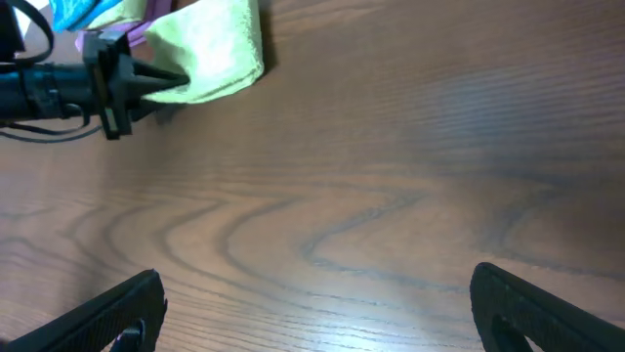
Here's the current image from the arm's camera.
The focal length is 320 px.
How far are the fingers' ends from the cloth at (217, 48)? In m, please.
0.329m.
